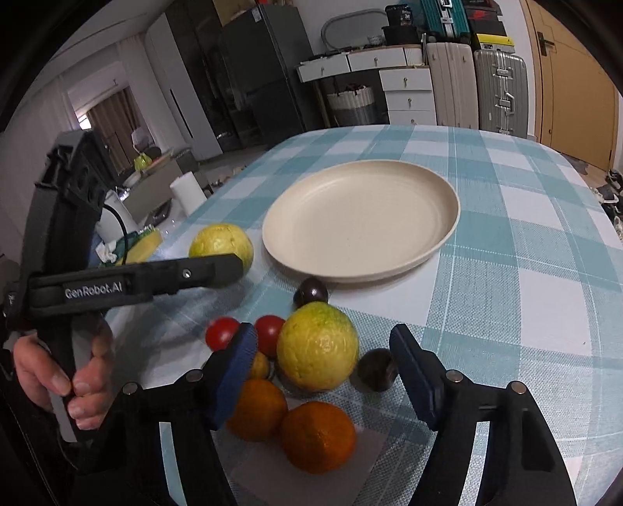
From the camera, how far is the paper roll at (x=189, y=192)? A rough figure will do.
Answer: I'd say 54 centimetres.
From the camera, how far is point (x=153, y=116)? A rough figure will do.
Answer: I'd say 209 centimetres.
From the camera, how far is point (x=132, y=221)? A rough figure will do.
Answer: I'd say 66 centimetres.
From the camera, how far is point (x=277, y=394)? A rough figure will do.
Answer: I'd say 12 centimetres.
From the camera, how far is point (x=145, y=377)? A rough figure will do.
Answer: I'd say 17 centimetres.
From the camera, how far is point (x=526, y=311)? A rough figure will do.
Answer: I'd say 13 centimetres.
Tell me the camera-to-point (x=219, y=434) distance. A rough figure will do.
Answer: I'd estimate 13 centimetres.
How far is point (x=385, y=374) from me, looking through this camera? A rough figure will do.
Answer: I'd estimate 12 centimetres.
